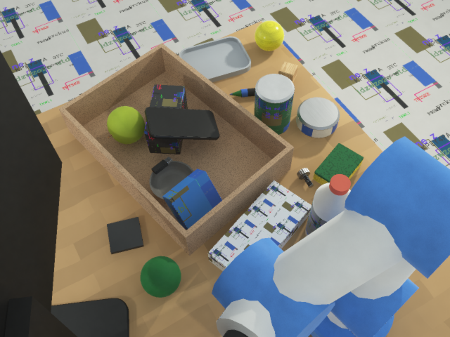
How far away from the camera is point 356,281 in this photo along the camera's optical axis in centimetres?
56.4

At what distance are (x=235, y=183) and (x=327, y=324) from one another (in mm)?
309

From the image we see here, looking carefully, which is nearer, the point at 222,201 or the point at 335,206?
the point at 335,206

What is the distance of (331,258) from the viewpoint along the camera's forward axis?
0.559 metres

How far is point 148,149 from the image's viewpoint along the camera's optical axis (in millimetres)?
976

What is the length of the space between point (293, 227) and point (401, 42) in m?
1.446

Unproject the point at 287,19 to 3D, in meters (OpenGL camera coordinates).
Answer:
(0.268, 0.642, -2.089)

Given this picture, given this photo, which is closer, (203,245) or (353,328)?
(353,328)

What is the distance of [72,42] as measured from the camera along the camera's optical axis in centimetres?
204.0

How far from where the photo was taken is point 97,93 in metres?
0.980

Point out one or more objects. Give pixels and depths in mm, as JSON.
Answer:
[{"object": "ball", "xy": [269, 36], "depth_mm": 1070}, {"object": "can", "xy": [317, 117], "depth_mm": 969}]

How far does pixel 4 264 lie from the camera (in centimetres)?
53.3

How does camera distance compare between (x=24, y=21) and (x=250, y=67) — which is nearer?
(x=250, y=67)

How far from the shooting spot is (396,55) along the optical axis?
1.959 meters

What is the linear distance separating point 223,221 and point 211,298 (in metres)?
0.135

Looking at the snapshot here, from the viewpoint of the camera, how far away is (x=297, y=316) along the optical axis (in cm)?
57.4

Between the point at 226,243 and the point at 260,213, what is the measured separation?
0.268 ft

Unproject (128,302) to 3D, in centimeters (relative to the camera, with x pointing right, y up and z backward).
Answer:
(-16.1, -22.5, -81.0)
